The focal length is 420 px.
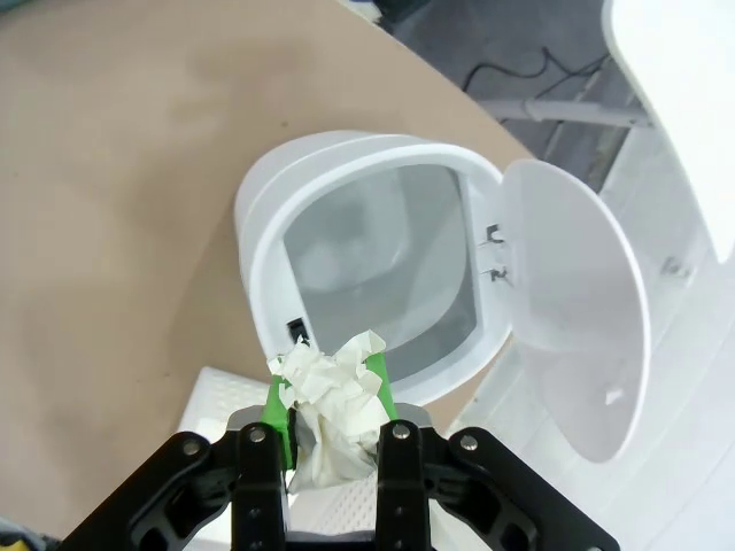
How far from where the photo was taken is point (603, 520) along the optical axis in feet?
3.352

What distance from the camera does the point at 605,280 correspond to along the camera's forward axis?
0.108m

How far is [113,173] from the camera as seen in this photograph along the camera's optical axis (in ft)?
0.760

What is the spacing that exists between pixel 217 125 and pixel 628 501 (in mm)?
1390

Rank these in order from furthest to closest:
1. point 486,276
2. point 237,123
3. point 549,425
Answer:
point 549,425 → point 237,123 → point 486,276

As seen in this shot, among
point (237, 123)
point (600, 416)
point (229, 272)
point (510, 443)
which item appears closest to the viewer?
point (600, 416)

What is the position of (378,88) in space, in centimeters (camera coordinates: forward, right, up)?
(27.3, 0.7, 13.8)

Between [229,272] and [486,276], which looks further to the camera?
[229,272]

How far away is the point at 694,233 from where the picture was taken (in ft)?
3.674

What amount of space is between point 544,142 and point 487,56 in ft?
1.393

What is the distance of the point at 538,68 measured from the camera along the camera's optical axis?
49.47 inches

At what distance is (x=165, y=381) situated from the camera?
300 millimetres

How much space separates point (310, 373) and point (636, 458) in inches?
52.67

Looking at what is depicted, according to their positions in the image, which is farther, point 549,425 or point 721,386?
point 549,425

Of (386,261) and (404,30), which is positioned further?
(404,30)

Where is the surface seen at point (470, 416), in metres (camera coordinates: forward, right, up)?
(1.673, 0.434, -0.558)

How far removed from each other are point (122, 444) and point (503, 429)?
1.478 metres

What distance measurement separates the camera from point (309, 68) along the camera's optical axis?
0.252m

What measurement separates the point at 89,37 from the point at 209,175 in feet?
0.433

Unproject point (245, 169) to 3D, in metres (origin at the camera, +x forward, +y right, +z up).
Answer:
(0.264, -0.082, 0.077)

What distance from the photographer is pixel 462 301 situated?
0.241m

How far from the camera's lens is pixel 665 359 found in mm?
1074

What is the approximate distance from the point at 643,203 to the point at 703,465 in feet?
3.222
